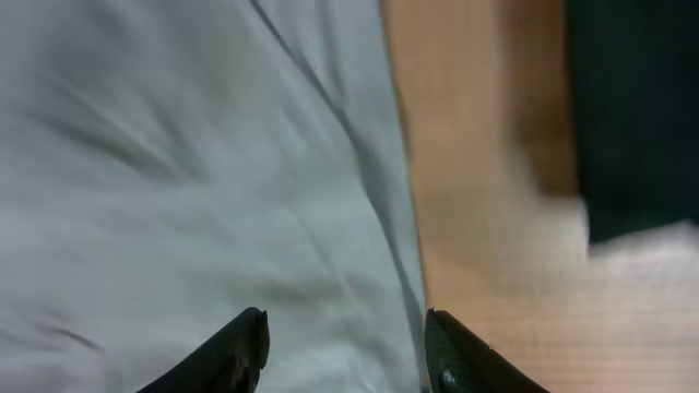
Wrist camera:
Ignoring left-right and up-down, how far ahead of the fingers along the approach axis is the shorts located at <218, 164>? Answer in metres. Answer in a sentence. To be level with the shorts located at <218, 164>, the gripper must still advance 0.068 metres.
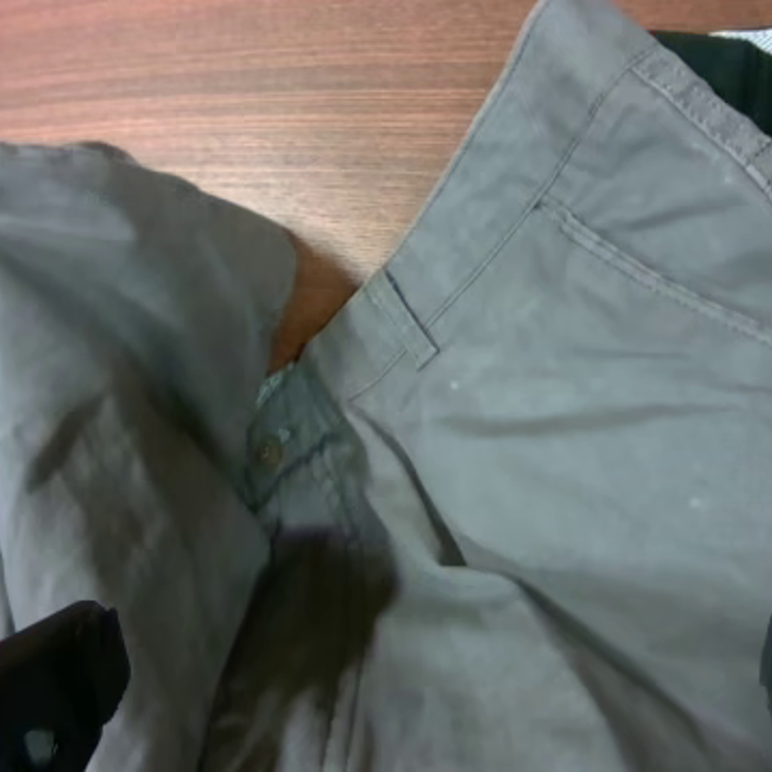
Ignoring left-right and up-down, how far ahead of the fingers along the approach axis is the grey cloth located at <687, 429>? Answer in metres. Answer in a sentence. To be level with the grey cloth located at <687, 429>, the gripper must still advance 0.140 metres.
